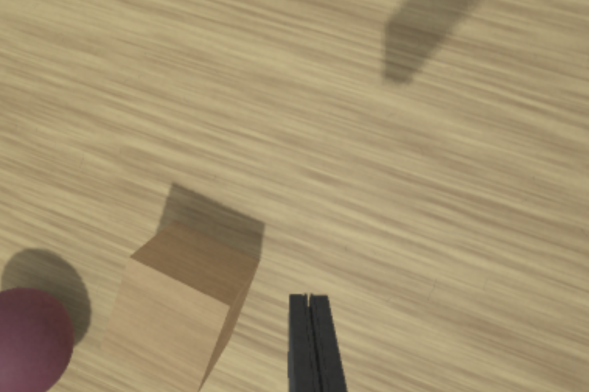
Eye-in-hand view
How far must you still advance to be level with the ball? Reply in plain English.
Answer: The fingertips would come level with the ball after a forward move of 112 mm.
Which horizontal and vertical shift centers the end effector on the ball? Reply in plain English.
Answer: The gripper is lined up with the ball once it moves 130 mm left and 74 mm down.
